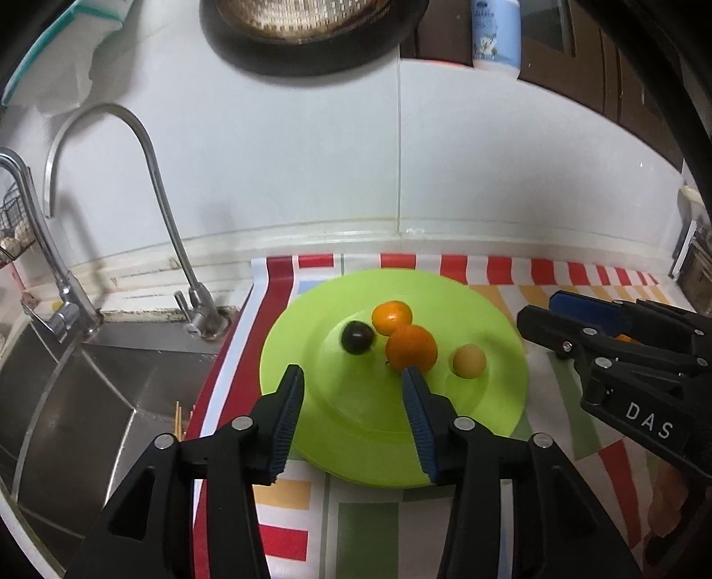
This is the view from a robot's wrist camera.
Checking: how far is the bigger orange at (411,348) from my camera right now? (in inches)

7.5 in

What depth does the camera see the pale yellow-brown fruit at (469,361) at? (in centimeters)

19.2 cm

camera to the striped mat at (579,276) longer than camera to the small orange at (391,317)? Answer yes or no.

yes

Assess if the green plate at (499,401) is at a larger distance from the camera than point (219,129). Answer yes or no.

no

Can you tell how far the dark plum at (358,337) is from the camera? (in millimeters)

214 mm

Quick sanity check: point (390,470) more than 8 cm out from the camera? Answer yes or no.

yes

